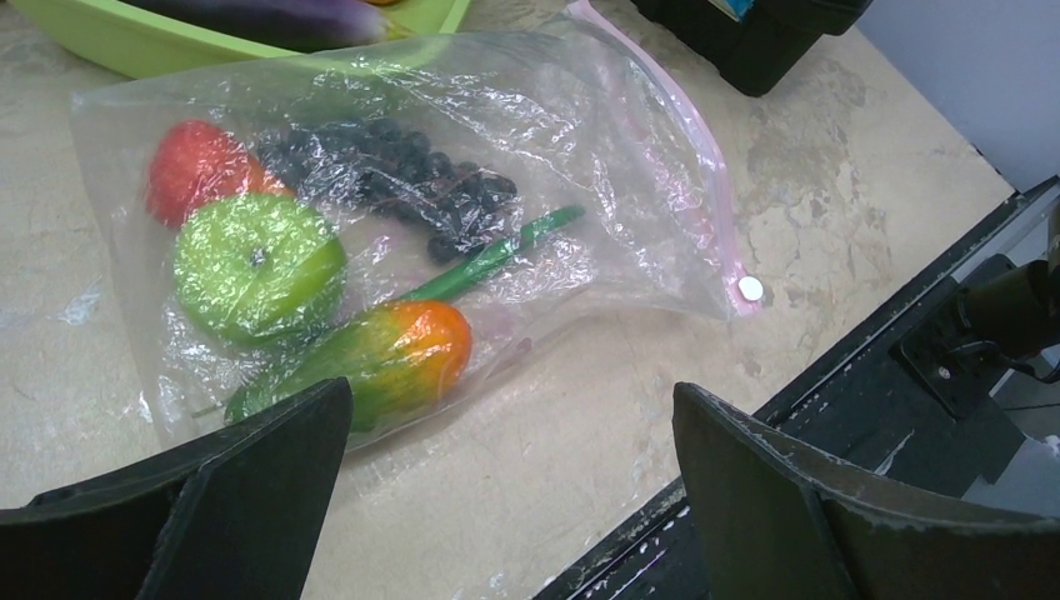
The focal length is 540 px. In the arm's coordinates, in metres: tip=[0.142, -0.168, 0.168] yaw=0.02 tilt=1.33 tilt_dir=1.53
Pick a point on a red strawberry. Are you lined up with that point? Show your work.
Red strawberry: at (204, 169)
Where the gripper would land, going straight down: (443, 486)
Error right in the picture ≈ -0.132 m
Error up in the picture ≈ 0.128 m
Picture right, in the arm's axes = (cos(yaw), sin(yaw)) = (cos(0.02), sin(0.02)) = (1.000, 0.020)
Picture up, in the arm's axes = (-sin(yaw), cos(yaw)) = (-0.020, 1.000)
Move = error right × picture right + error up × picture up = -0.132 × (1.000, 0.020) + 0.128 × (-0.020, 1.000) = (-0.135, 0.125) m
New position = tip + move = (0.142, -0.168) + (-0.135, 0.125) = (0.007, -0.043) m
Length of the move = √((-0.135)² + 0.125²) = 0.184 m
Lined up (within 0.02 m)? 0.184 ≥ 0.02, so no
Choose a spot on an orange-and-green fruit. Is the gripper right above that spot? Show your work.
Orange-and-green fruit: at (399, 350)
Where the gripper would land, going straight down: (443, 486)
Error right in the picture ≈ -0.032 m
Error up in the picture ≈ 0.051 m
Picture right, in the arm's axes = (cos(yaw), sin(yaw)) = (cos(0.02), sin(0.02)) = (1.000, 0.020)
Picture up, in the arm's axes = (-sin(yaw), cos(yaw)) = (-0.020, 1.000)
Move = error right × picture right + error up × picture up = -0.032 × (1.000, 0.020) + 0.051 × (-0.020, 1.000) = (-0.033, 0.050) m
New position = tip + move = (0.142, -0.168) + (-0.033, 0.050) = (0.109, -0.118) m
Length of the move = √((-0.033)² + 0.050²) = 0.060 m
Lined up (within 0.02 m)? 0.060 ≥ 0.02, so no
